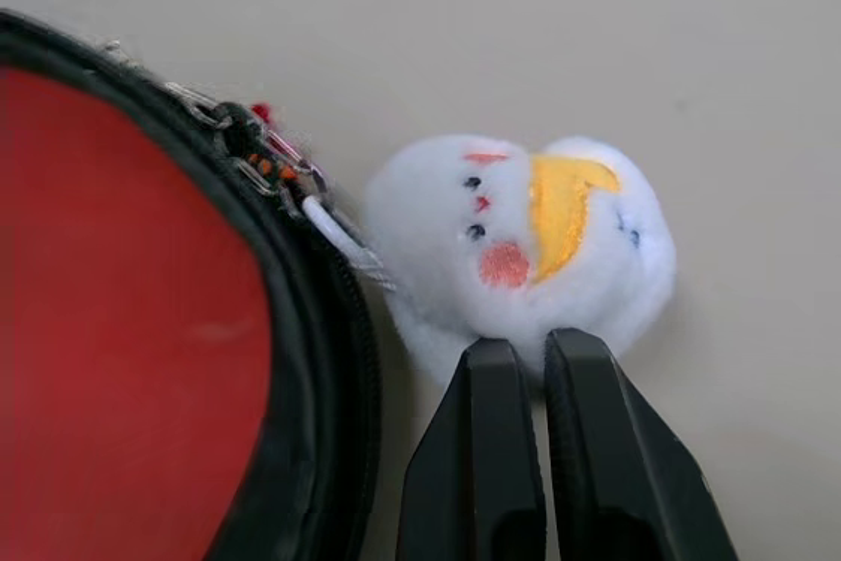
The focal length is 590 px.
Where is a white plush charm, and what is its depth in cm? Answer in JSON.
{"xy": [517, 247], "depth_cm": 9.5}
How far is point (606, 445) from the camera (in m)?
0.07
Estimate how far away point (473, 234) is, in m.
0.10
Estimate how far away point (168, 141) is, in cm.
12.8
